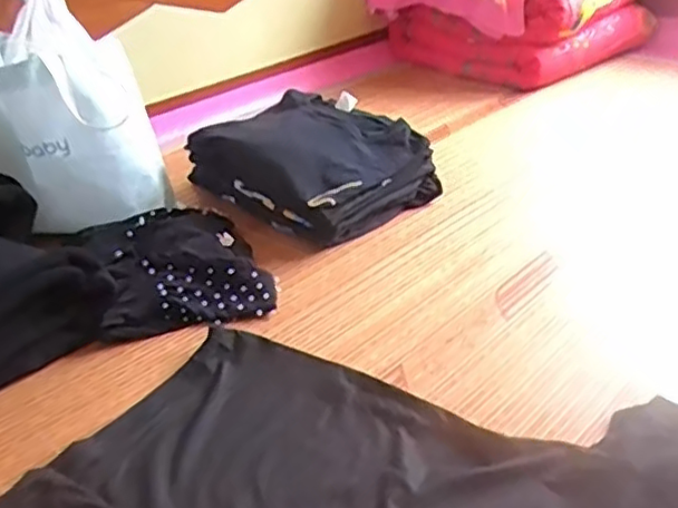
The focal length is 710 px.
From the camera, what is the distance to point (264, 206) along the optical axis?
1060 millimetres

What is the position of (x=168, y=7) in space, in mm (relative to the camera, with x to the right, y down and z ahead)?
(-321, -466, 1330)

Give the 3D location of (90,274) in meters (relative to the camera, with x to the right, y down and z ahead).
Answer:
(-0.286, 0.024, 0.813)

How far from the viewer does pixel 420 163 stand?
3.674 feet

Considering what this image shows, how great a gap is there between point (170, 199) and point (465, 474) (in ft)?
2.178

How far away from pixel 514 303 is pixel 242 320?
1.113ft

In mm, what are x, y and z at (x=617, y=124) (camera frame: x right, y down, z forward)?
(554, -258, 1403)

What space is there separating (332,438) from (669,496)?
11.82 inches

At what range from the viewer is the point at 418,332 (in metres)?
0.843

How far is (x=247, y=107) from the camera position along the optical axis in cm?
152.2

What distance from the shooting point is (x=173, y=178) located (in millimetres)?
1191

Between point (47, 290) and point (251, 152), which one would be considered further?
point (251, 152)

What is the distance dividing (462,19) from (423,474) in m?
1.292

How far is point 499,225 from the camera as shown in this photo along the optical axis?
1.065m

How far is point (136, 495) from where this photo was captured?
0.640 meters

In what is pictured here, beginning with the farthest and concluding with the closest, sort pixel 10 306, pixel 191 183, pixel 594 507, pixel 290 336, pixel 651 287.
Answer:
pixel 191 183
pixel 651 287
pixel 290 336
pixel 10 306
pixel 594 507

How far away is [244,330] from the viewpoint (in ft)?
2.781

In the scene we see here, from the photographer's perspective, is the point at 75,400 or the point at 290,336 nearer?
the point at 75,400

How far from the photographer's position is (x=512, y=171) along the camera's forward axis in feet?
4.057

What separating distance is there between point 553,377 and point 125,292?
511 millimetres

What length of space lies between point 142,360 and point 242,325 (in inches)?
4.90

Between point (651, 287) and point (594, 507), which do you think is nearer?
point (594, 507)

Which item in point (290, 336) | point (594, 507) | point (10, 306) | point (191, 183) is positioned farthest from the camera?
point (191, 183)
